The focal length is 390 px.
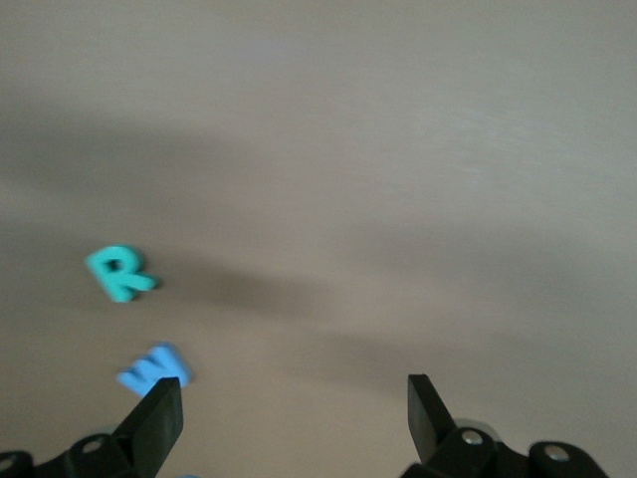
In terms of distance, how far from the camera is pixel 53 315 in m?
0.249

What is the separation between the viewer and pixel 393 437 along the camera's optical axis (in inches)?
11.12

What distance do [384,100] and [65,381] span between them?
279 millimetres

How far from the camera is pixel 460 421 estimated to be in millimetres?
280

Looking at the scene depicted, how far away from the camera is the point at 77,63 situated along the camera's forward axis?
21.4cm

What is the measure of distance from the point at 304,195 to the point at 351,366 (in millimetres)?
123

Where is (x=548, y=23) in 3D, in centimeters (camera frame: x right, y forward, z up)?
(13.1, 21.9, 12.5)

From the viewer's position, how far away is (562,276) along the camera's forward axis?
257mm

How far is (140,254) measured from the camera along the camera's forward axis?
0.241 meters

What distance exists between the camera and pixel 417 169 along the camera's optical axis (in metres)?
0.236

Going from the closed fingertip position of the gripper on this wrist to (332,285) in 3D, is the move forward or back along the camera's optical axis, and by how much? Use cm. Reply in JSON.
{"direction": "forward", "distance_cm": 8.7}

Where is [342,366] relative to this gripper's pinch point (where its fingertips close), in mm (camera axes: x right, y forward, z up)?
(26, 102, -28)

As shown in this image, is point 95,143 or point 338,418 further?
point 338,418

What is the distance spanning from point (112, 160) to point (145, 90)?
0.046m

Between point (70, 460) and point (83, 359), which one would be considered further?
point (83, 359)

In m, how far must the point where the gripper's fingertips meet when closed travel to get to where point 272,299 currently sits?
0.093

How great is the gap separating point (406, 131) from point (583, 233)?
0.448 feet

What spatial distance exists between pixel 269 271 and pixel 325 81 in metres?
0.120

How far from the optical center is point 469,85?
225 millimetres

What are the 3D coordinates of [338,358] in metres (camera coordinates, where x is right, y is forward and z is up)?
(0.012, 0.264, -0.081)

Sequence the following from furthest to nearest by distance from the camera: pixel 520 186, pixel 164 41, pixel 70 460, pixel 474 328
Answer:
pixel 474 328 > pixel 520 186 > pixel 164 41 > pixel 70 460

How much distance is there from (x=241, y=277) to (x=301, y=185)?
0.230ft

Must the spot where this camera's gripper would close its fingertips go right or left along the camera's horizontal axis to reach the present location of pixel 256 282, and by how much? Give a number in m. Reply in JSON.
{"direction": "left", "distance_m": 0.031}

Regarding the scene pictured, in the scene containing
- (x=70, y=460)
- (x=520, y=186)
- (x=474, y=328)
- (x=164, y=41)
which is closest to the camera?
(x=70, y=460)

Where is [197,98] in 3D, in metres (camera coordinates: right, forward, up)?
(-0.071, 0.221, 0.082)

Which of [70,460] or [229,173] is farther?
[229,173]

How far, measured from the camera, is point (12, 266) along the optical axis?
24.0 cm
